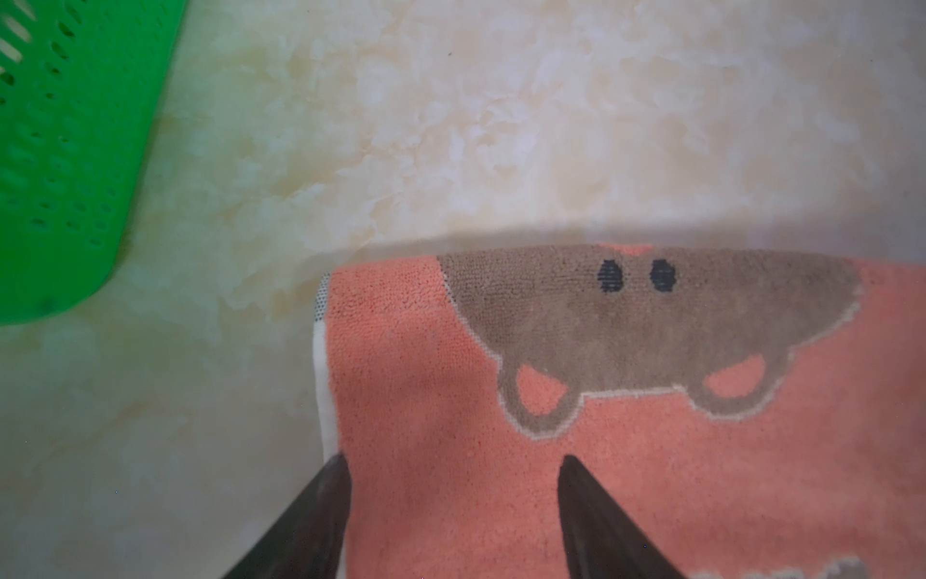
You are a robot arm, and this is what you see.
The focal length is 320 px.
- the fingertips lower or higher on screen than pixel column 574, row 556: higher
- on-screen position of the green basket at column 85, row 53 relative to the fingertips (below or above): above
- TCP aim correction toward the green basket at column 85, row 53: 13.5 cm left / 10.7 cm up
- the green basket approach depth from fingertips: 8.5 cm
